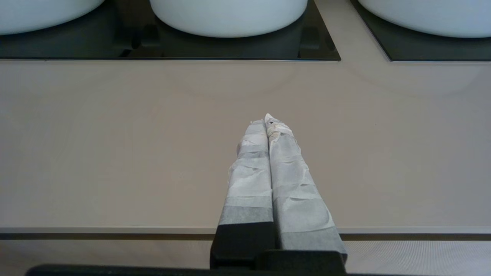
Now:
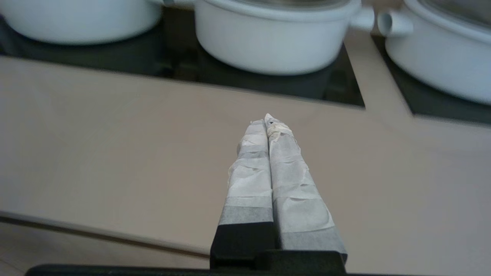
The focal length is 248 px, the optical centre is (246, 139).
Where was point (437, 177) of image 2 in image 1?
[419, 119]
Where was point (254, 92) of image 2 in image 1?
[224, 60]
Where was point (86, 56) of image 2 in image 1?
[31, 47]
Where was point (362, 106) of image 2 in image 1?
[338, 60]
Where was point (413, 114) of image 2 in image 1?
[391, 61]
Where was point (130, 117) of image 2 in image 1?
[95, 107]
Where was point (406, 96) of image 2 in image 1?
[381, 42]
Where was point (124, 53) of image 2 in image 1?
[75, 38]
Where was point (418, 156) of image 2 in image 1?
[398, 101]
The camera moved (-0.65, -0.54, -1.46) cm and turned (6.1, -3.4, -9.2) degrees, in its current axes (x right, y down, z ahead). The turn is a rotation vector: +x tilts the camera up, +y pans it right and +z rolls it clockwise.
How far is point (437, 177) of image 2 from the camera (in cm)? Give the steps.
In image 1: (419, 119)
Lens distortion: small
Corrected for the turn = (419, 119) rotated by (-6.1, 3.4, 9.2) degrees = (441, 176)
Parallax in x = 441 − 437 = 4 px, too small to triangulate
Depth by eye ≈ 33.1 cm
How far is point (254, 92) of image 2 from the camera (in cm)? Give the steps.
In image 1: (224, 60)
Lens distortion: small
Corrected for the turn = (224, 60) rotated by (-6.1, 3.4, 9.2) degrees = (250, 87)
Parallax in y = 87 − 92 = -5 px, too small to triangulate
Depth by eye ≈ 42.5 cm
